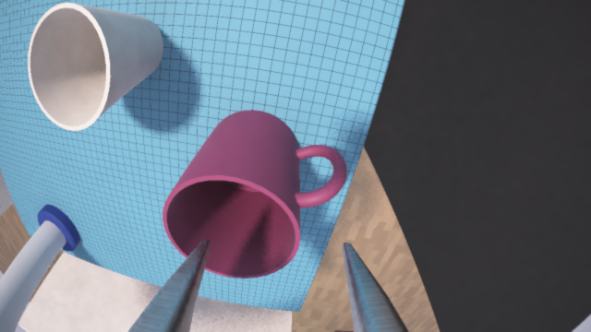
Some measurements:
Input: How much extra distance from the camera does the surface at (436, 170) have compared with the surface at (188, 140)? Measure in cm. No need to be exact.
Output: Around 30 cm deeper.
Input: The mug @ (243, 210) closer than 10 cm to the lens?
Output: no
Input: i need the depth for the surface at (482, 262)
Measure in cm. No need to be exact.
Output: Close to 35 cm.
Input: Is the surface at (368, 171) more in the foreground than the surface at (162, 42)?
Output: no
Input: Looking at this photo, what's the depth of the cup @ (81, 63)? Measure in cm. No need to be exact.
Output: Approximately 16 cm.
